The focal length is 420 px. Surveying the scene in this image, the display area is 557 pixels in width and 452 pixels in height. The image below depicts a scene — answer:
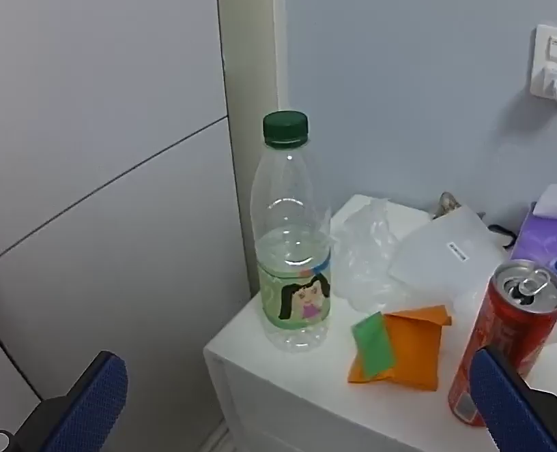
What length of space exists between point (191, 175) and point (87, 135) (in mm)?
175

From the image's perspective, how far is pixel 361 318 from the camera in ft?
1.36

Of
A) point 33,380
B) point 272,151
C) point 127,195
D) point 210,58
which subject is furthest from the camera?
point 210,58

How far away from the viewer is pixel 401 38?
0.47m

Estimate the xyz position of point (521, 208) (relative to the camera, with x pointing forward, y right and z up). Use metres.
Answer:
(0.493, 0.321, 0.025)

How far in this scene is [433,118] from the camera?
1.651 ft

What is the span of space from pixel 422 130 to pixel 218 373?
39.0 centimetres

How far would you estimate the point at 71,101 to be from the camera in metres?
0.35

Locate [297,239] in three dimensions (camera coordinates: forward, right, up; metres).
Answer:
(0.314, 0.014, -0.010)

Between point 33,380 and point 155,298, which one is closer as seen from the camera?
point 33,380

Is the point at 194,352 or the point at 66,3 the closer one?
the point at 66,3

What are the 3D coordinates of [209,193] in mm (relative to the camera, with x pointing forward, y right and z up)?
(571, -95, 44)

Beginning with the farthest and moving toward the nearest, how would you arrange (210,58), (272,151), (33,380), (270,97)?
1. (270,97)
2. (210,58)
3. (33,380)
4. (272,151)

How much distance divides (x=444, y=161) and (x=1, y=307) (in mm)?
540

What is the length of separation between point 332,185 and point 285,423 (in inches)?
14.50

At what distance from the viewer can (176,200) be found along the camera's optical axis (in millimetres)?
515

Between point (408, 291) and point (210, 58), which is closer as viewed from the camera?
point (408, 291)

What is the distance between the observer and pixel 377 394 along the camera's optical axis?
0.34m

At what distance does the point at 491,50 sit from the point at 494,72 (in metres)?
0.03

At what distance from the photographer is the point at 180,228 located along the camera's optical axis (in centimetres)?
53.3

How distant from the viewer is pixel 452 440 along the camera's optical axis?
28.8 cm

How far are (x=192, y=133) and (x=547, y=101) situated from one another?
43.6cm

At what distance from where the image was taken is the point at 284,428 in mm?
406
